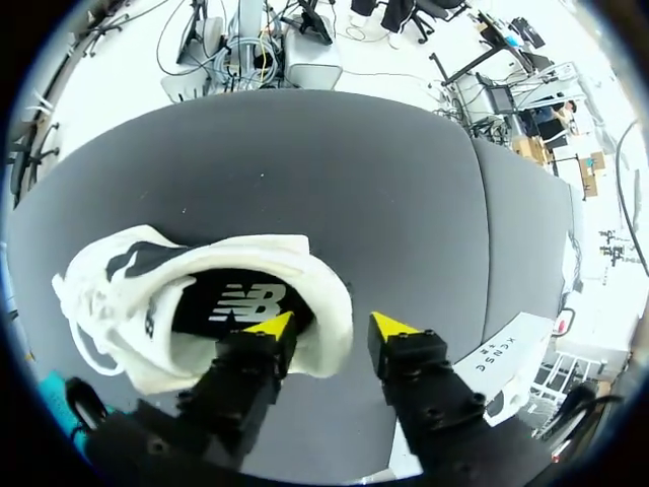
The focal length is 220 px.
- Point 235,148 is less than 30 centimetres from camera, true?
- Yes
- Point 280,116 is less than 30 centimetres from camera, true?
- Yes
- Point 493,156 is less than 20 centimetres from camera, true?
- No
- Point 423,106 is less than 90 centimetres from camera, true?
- No
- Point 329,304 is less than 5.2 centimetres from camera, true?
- No
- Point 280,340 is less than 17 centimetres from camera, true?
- Yes
